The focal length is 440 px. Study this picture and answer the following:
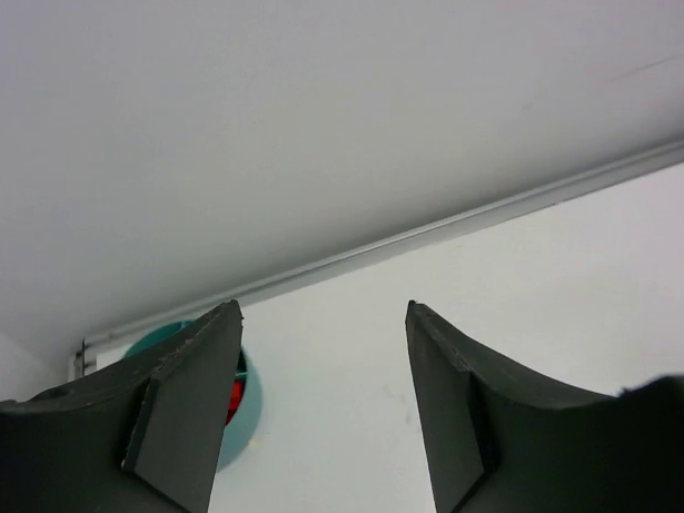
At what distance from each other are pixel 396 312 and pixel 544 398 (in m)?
0.51

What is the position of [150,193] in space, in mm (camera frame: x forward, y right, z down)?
(490, -216, -72)

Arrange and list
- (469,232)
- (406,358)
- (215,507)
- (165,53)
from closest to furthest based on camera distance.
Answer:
(165,53)
(215,507)
(406,358)
(469,232)

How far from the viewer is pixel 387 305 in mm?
582

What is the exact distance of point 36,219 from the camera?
46.5 cm

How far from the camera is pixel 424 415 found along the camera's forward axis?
12.2 cm

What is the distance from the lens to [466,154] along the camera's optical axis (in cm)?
61.1

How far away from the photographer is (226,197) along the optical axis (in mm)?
531

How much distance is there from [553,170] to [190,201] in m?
0.56

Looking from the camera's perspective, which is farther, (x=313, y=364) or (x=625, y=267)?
(x=625, y=267)

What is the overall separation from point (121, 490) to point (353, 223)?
574 millimetres

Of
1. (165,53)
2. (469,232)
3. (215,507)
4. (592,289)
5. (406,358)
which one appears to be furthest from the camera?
(469,232)

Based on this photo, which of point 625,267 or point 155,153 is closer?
point 155,153

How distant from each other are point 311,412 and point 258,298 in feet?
0.61

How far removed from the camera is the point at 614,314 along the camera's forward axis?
1.803ft

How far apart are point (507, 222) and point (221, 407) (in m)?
0.61

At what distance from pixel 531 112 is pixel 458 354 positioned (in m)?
0.59

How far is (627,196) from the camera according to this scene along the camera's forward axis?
67.1 centimetres

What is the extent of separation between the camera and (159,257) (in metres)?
0.56

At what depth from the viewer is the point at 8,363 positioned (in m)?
0.56

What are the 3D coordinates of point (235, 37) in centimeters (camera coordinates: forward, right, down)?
(39.7, -9.8, -20.0)

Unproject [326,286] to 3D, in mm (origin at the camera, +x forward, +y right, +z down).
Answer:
(609, -22, 42)

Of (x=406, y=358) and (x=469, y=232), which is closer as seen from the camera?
(x=406, y=358)
